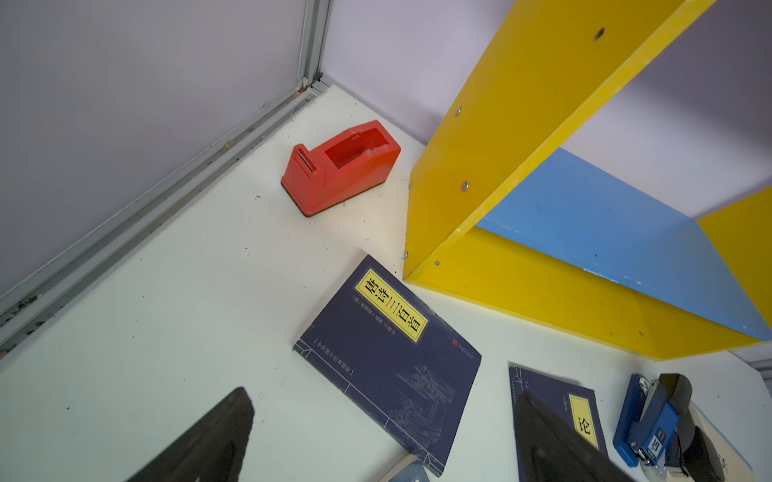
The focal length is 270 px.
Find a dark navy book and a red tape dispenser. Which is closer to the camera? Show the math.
Dark navy book: at (376, 342), depth: about 30.5 cm
Red tape dispenser: at (347, 166), depth: about 34.2 cm
Compare the depths: 30.5 < 34.2
Closer to the camera: dark navy book
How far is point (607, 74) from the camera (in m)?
0.151
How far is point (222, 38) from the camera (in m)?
0.319
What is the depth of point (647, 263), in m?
0.334
